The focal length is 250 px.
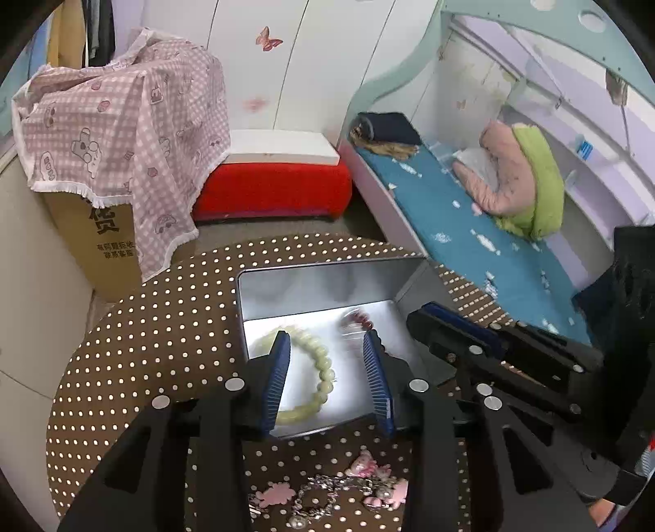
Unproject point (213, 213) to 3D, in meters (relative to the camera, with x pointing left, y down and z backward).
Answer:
(0.535, -0.285, -1.063)

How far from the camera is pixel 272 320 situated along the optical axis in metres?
0.20

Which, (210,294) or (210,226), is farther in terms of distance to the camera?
(210,226)

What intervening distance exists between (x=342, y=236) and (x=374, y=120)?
1085 mm

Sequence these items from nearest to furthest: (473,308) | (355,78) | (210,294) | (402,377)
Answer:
(402,377)
(210,294)
(473,308)
(355,78)

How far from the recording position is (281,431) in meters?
0.15

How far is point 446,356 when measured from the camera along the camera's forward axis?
0.11 metres

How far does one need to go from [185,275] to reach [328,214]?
3.884 ft

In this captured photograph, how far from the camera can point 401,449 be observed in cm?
15.6

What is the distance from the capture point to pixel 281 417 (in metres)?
0.15

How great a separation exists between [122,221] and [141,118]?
33.7cm

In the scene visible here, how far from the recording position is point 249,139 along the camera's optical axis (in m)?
1.03

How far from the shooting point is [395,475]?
14.1cm

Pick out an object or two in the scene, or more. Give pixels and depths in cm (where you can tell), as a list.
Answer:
- pink checked cloth (123, 123)
- red beads (358, 317): 21.7 cm

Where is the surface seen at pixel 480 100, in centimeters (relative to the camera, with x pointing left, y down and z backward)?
(-104.4, -120.1, -120.2)

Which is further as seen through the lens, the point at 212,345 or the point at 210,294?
the point at 210,294

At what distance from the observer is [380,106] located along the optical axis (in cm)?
118.5

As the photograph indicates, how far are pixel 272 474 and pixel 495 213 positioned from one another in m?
1.37
